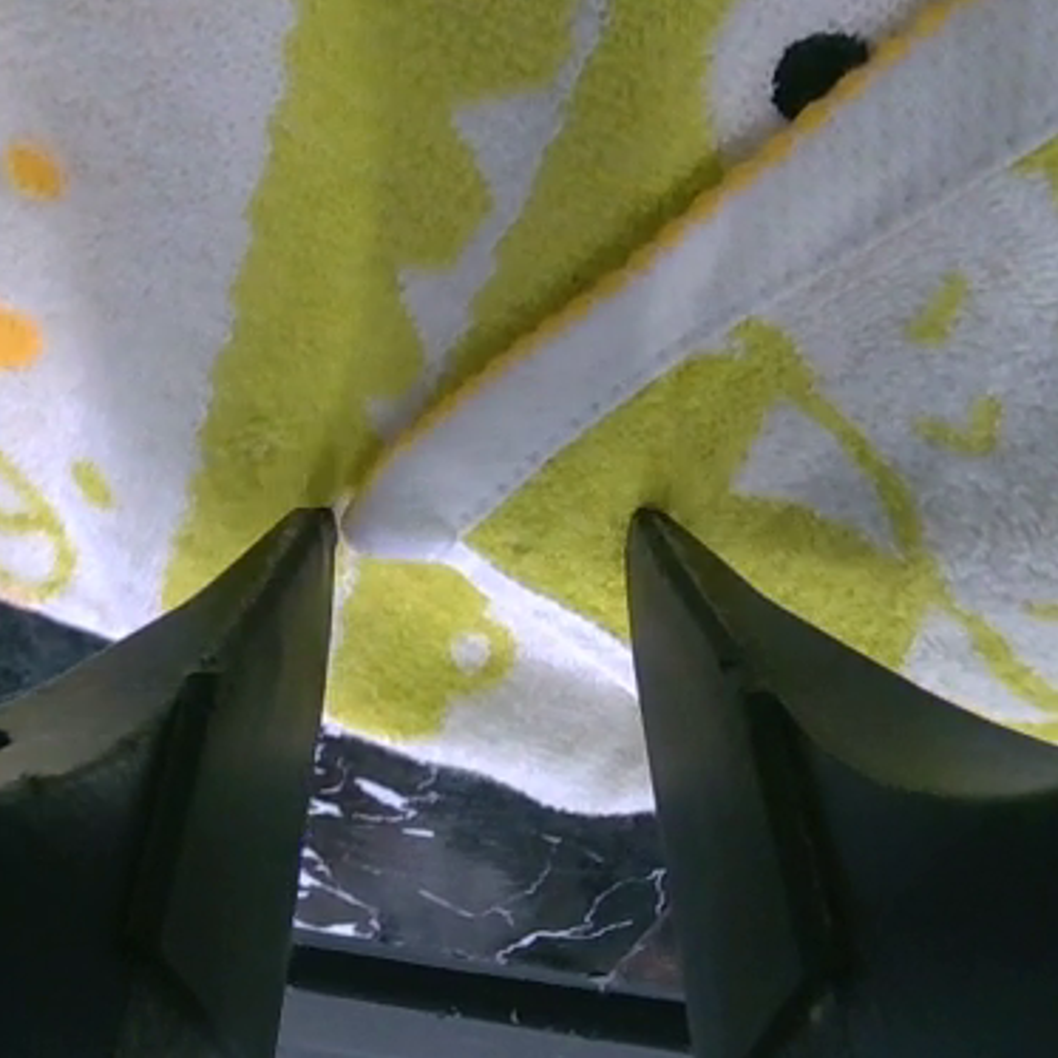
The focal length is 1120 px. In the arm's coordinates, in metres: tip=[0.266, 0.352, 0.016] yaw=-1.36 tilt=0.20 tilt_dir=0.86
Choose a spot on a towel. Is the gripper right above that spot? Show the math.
Towel: at (143, 129)
Going straight down, the gripper lands at: (477, 539)
Offset right in the picture ≈ -0.033 m
Offset up in the picture ≈ 0.059 m
Picture right, in the arm's axes = (cos(yaw), sin(yaw)) = (cos(-1.36), sin(-1.36)) = (0.209, -0.978)
Picture up, in the arm's axes = (-sin(yaw), cos(yaw)) = (0.978, 0.209)
Move = offset right × picture right + offset up × picture up = -0.033 × (0.209, -0.978) + 0.059 × (0.978, 0.209) = (0.051, 0.045) m
Target = tip + move = (0.266, 0.352) + (0.051, 0.045) = (0.317, 0.397) m
Length of the move = √(0.051² + 0.045²) = 0.068 m
Lined up (within 0.02 m)? 0.068 ≥ 0.02, so no
